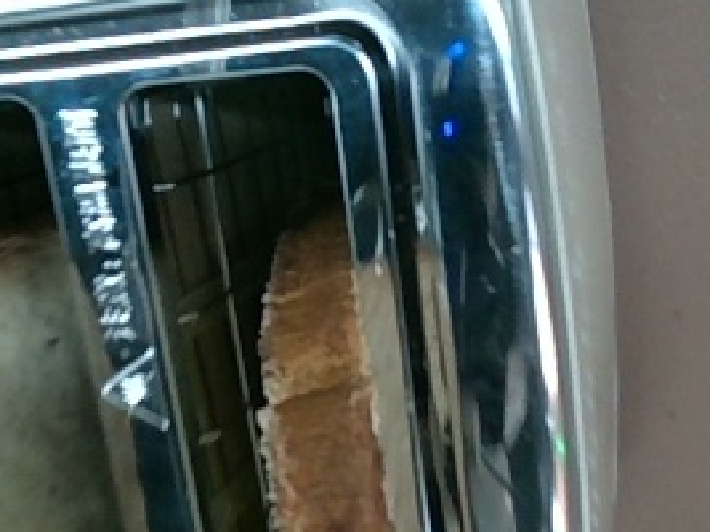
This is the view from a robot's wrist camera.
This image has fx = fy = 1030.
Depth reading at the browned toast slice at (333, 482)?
13.6 cm

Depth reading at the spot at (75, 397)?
19.8 cm

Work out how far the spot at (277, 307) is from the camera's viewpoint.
16.1 cm

